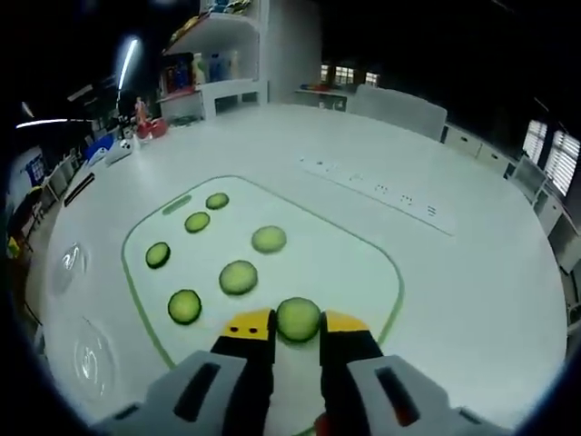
1. Let me know the depth of the white cutting board located at (363, 272). Give it in centimetres. Digits only.
15.6
2. Estimate the distance from the camera to the surface at (329, 194). Give it in centimetres. Digits only.
25.1
3. Report the point-to-point distance between the cucumber slice located at (298, 319) and the white cutting board located at (363, 272). Give it in centimetres. Digits only.
7.4
4. Which object lies further away from the lens, the cucumber slice located at (298, 319) or the surface at (269, 329)?
cucumber slice located at (298, 319)
5. i need the depth for the surface at (309, 191)
Give it in centimetres. Digits only.
25.5
